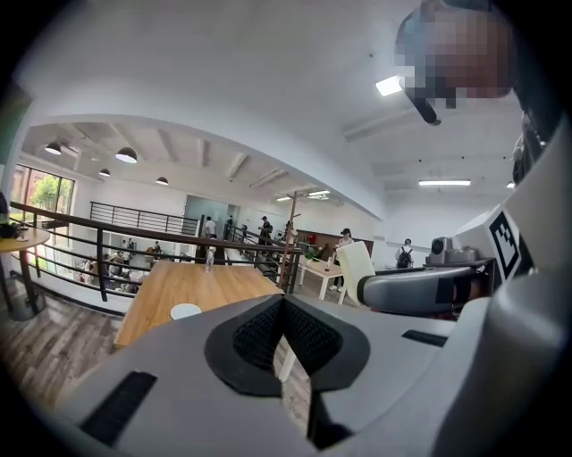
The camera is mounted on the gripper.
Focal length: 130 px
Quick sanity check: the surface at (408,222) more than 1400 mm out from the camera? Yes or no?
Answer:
Yes
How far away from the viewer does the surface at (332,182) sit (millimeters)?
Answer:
Around 2146 mm
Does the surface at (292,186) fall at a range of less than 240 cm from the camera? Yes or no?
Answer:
No
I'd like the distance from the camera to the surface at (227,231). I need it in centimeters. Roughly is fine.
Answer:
Around 580 cm
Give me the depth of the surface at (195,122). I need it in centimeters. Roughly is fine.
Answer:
Around 102 cm
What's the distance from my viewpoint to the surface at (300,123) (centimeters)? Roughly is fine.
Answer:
Around 176 cm
